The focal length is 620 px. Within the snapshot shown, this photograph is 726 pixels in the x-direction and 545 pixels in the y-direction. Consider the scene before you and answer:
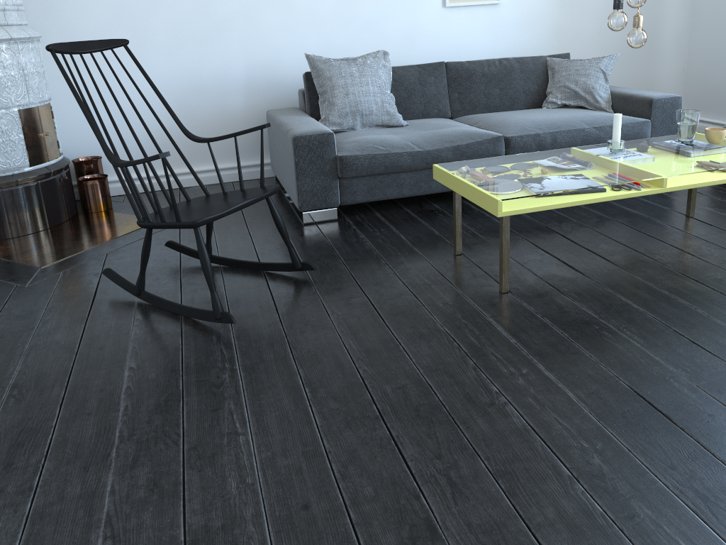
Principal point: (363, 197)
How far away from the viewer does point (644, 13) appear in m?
4.83

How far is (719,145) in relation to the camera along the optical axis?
9.30m

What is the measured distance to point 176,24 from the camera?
392 cm

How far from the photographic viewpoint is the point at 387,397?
1.77 m

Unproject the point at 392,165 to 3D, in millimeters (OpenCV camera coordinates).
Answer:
(155, -170, 3289)

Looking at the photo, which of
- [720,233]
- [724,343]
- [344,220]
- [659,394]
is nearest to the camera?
[659,394]

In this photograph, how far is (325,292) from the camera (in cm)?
247

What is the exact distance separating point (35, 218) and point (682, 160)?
8.94 m

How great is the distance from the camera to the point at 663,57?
498 cm

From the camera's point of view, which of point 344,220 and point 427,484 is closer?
point 427,484

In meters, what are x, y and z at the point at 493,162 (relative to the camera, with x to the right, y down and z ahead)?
(2.35, -0.64, 11.29)

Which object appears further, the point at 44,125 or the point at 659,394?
the point at 44,125

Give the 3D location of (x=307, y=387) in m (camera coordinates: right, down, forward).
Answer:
(-0.16, 0.56, 1.84)

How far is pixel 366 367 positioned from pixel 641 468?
0.80m

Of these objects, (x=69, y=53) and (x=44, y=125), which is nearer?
(x=69, y=53)

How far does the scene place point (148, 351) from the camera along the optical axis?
210 cm

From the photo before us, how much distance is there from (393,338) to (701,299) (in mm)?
1131

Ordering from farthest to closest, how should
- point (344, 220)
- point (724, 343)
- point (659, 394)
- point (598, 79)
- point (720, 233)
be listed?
point (598, 79) > point (344, 220) > point (720, 233) > point (724, 343) > point (659, 394)

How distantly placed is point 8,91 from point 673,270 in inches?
129

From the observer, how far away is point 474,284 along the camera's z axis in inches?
97.2

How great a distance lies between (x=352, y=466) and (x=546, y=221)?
1.96 meters

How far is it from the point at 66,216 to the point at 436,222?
6.92 feet

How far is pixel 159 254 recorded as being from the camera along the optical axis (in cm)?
299
